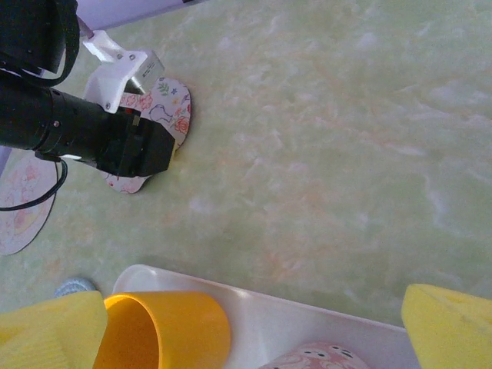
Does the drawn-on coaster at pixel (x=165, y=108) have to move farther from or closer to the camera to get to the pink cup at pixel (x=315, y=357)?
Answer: closer
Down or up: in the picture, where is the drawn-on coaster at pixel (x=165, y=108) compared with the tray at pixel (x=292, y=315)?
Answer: up
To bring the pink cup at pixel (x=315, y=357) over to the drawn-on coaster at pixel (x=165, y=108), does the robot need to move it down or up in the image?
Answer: up
